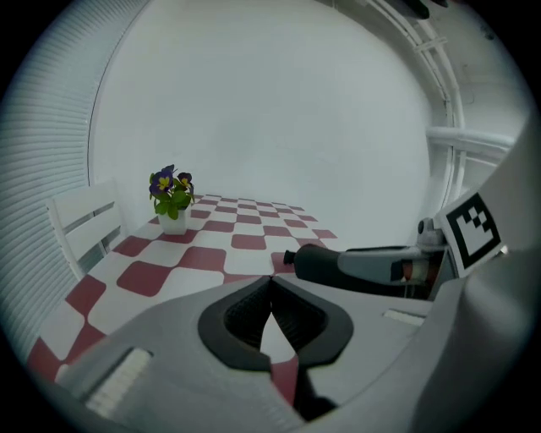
The point at (370, 222) or the flower pot at (172, 199), which one's closer? The flower pot at (172, 199)
Distance between the point at (228, 279) and the flower pot at (172, 199) please
[centimetres] Approximately 17.4 centimeters
camera to the point at (275, 251) distance pls
[centimetres] Approximately 27.8 centimeters
Which sits further from the lens, the point at (313, 253) or the point at (214, 185)? The point at (214, 185)
